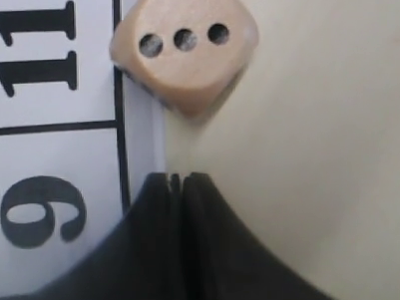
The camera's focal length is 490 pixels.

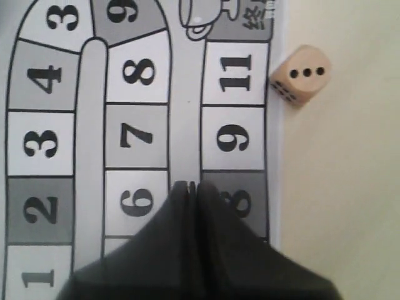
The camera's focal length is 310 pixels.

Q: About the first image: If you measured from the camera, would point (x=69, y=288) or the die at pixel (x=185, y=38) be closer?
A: Point (x=69, y=288).
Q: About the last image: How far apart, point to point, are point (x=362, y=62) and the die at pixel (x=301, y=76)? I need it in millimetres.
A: Approx. 60 millimetres.
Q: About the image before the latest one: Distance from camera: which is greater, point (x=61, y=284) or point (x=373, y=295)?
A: Point (x=373, y=295).
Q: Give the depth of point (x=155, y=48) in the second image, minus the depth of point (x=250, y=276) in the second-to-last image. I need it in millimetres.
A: 143 millimetres.
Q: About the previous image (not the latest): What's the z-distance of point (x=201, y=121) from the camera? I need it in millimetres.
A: Approx. 137 millimetres.
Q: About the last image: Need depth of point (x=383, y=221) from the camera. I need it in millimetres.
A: Approx. 210 millimetres.
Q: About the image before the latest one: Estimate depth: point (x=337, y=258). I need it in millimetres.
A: Approx. 140 millimetres.
